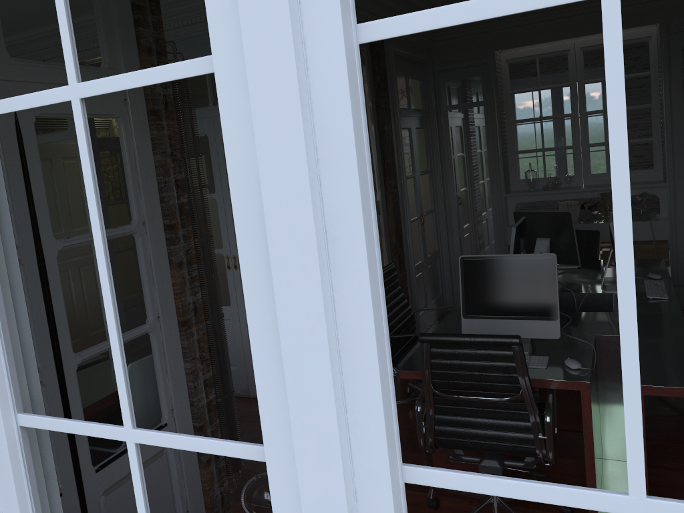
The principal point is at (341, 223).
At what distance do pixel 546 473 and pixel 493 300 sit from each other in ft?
3.33

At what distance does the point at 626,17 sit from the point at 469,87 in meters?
1.55

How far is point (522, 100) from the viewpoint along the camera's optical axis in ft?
20.6

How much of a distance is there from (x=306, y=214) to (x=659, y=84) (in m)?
6.01

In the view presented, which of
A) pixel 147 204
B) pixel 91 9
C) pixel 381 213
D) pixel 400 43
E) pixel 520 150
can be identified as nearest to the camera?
pixel 147 204

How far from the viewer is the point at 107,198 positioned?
7.82ft

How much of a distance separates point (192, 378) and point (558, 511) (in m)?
1.86

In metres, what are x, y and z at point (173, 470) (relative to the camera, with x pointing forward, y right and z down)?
(2.63, -0.75, 1.10)

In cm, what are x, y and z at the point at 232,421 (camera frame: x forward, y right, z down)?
(295, -55, 99)

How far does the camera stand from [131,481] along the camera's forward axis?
2.41 meters

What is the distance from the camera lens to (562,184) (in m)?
6.20

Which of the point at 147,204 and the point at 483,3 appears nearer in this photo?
the point at 483,3

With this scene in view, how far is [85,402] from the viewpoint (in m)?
2.24

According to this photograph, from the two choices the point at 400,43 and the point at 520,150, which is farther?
the point at 520,150

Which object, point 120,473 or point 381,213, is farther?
point 381,213

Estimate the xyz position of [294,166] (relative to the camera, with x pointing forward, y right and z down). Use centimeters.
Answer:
(71, -6, -7)

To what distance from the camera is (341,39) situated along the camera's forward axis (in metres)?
0.67

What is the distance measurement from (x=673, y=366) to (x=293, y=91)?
8.36ft

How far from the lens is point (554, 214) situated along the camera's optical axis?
14.3 feet

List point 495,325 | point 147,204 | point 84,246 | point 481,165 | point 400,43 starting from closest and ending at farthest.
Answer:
point 84,246 < point 147,204 < point 495,325 < point 400,43 < point 481,165

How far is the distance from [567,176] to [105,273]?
230 inches

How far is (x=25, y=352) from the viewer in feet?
3.92

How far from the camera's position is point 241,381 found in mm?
4639
